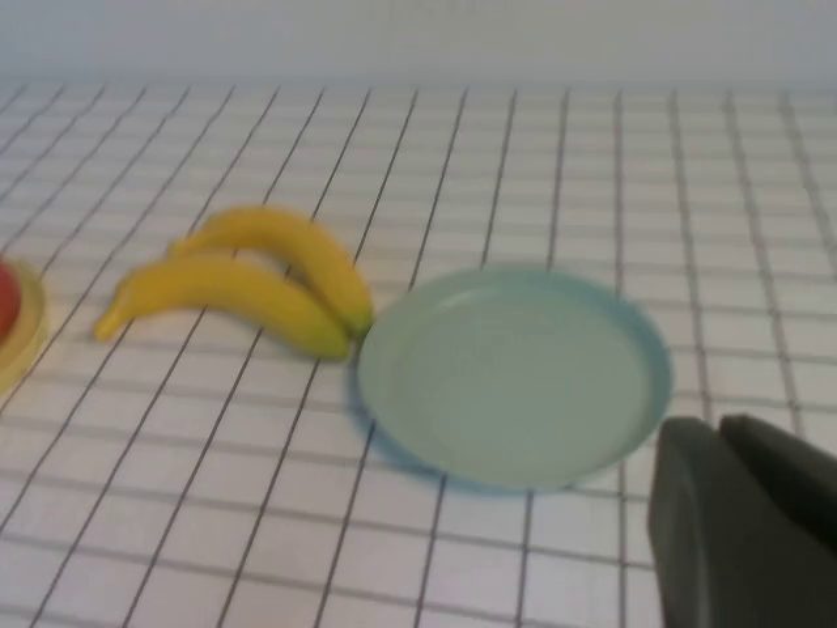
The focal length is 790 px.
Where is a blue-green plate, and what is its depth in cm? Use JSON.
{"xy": [515, 378], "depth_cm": 51.5}
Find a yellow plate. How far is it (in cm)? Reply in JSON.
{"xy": [18, 349], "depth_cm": 53.8}
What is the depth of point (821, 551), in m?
0.08
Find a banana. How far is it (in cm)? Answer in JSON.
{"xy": [275, 229], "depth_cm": 60.7}
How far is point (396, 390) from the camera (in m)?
0.51
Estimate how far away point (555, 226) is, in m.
0.65
